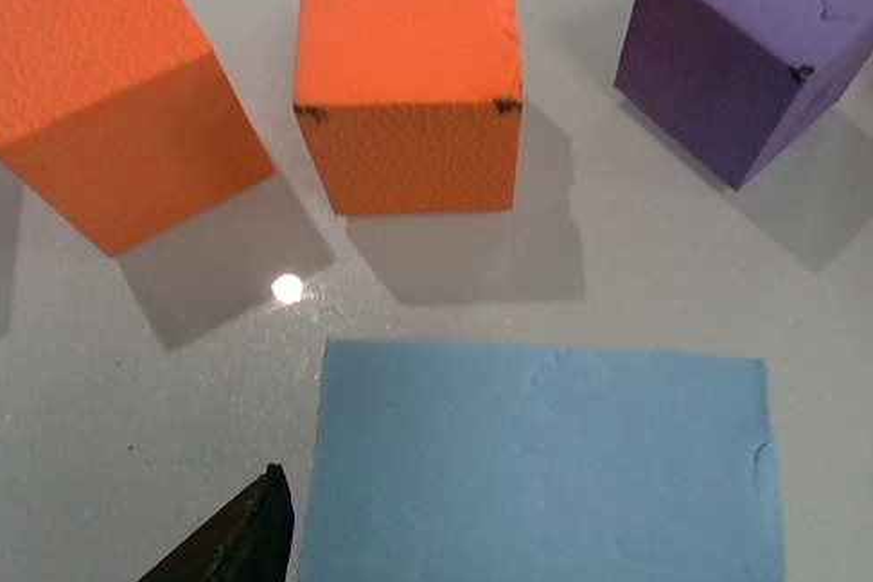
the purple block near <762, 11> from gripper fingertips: 15.5 centimetres
